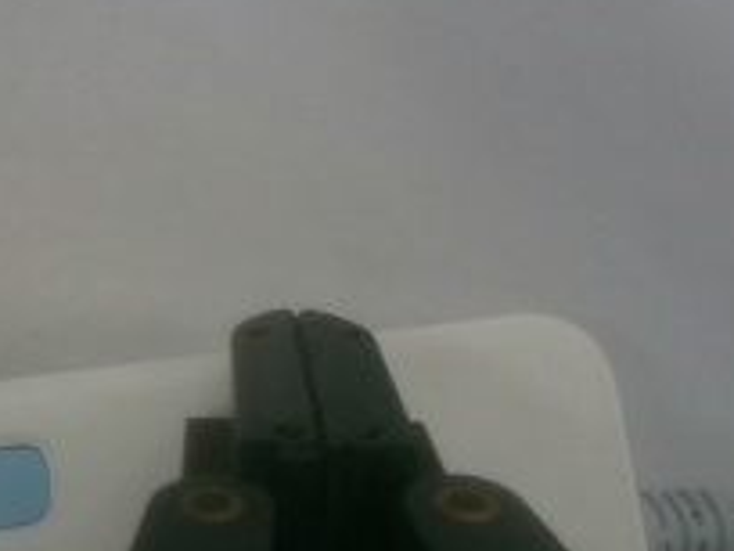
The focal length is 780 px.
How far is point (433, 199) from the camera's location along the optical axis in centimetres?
15.3

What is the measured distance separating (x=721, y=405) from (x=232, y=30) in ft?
0.377

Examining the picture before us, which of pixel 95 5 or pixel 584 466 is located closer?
pixel 584 466

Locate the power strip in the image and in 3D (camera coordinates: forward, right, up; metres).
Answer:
(59, 448), at (0.106, -0.044, -0.025)

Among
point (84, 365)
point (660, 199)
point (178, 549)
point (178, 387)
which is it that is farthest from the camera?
point (660, 199)

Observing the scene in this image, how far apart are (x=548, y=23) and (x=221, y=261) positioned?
3.11 inches

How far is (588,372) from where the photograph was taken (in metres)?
0.120

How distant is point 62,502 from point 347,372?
0.048 meters

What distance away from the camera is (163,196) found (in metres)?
0.145

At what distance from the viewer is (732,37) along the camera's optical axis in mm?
168

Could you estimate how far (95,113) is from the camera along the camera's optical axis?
14.7 cm

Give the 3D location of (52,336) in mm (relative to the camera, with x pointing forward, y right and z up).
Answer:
(137, -58, -11)

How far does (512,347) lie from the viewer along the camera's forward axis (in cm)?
11.9

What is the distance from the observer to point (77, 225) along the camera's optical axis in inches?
5.59

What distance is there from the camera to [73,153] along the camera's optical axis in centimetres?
14.4

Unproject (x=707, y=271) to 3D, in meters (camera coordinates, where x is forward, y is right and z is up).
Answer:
(0.158, 0.061, 0.000)

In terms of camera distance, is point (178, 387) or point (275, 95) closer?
point (178, 387)

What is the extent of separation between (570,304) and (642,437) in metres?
0.027
